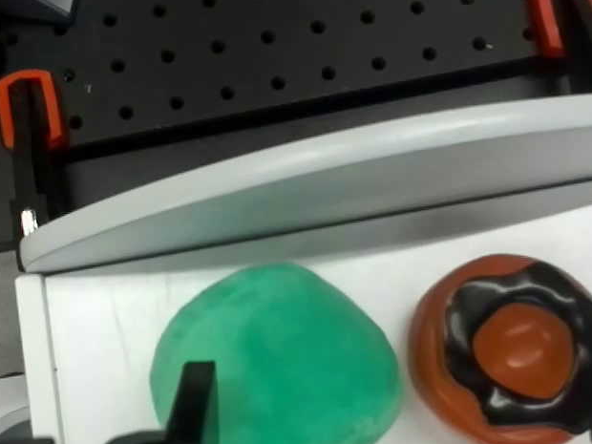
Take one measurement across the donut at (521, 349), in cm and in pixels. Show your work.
Physical size: about 5.7 cm
Edge pixels: (472, 439), (543, 262)
Size in the image = sqrt((543 - 472)^2 + (439 - 262)^2) = 191 px
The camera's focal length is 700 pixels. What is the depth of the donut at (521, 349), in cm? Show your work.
Depth = focal length * physical size / size in the image = 700 * 5.7 / 191 = 20.9 cm
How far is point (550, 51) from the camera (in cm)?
34.0
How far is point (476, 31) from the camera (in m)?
0.35
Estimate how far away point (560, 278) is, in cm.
20.8
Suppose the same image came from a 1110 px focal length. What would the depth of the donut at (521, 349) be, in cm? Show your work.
Depth = focal length * physical size / size in the image = 1110 * 5.7 / 191 = 33.1 cm
